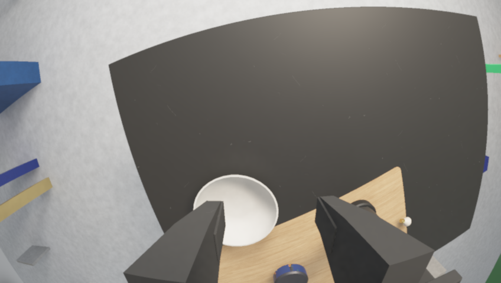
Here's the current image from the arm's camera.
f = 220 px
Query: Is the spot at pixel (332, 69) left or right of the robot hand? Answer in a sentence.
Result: To reach the spot at pixel (332, 69), the hand has to go right.
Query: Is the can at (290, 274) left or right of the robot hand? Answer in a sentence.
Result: To reach the can at (290, 274), the hand has to go right.
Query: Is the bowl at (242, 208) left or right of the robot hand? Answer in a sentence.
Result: To reach the bowl at (242, 208), the hand has to go left.
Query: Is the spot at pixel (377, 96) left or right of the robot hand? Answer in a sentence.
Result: To reach the spot at pixel (377, 96), the hand has to go right.
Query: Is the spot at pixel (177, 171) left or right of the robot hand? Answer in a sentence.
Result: To reach the spot at pixel (177, 171), the hand has to go left.
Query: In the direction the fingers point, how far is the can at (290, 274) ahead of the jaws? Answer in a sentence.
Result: The forward distance from the fingertips along the gripper's pointing direction to the can at (290, 274) is 26.5 centimetres.
